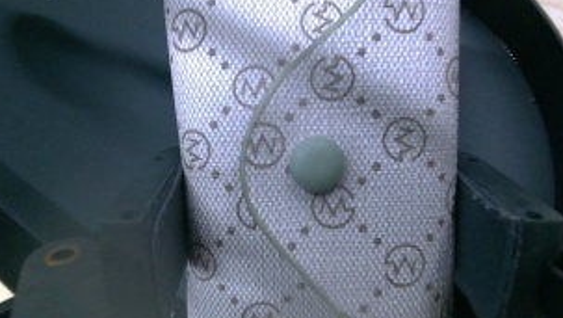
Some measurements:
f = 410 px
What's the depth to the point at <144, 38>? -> I'd say 16.3 cm.
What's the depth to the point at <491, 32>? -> I'd say 11.4 cm.
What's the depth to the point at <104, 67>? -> I'd say 17.0 cm.
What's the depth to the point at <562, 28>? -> I'd say 11.3 cm.
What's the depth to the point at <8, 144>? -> I'd say 19.0 cm.
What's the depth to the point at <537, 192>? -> I'd say 10.8 cm.
